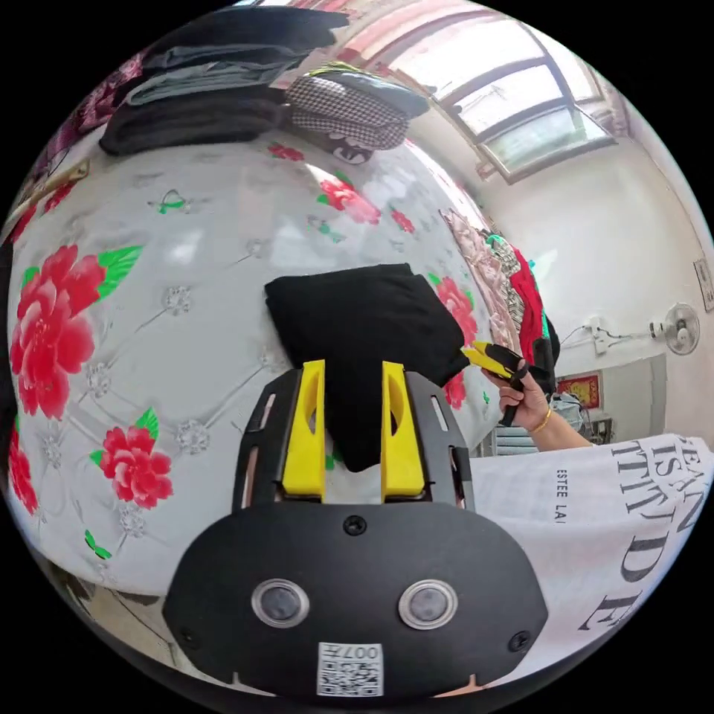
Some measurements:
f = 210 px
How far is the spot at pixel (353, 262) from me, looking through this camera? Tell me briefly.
About 32.6 centimeters from the camera.
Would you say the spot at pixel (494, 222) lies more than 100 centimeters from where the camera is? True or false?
True.
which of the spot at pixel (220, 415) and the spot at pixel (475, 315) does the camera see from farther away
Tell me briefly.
The spot at pixel (475, 315) sits farther back.
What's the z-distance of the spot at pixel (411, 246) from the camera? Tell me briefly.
45.4 centimeters, roughly.
